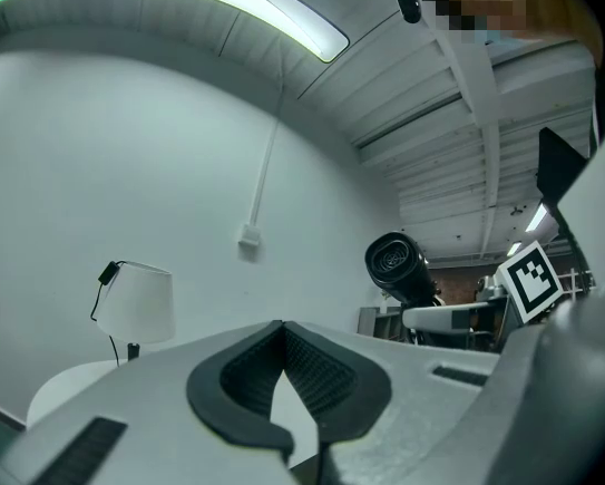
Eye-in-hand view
1. What's the depth to the dryer at pixel 401,269? In cm, please.
17.5cm
2. Is pixel 191,228 more than 80cm from where the picture was taken?
Nope
3. I want to know how far pixel 227,201 is from the camera. In cm, please.
70.9cm
4. Give the depth of pixel 325,254 relative to the camera. In cm, please.
107.2cm
5. Camera-to-pixel 394,116 range? In cm, please.
117.7cm
6. How long would a straight line from pixel 325,254 to the dryer at pixel 401,269 be? In cm, please.
90.0cm
7. does pixel 396,287 exceed 7.8cm in distance from the camera
Yep
8. For this image, determine the depth of pixel 332,192. In cm, please.
119.9cm
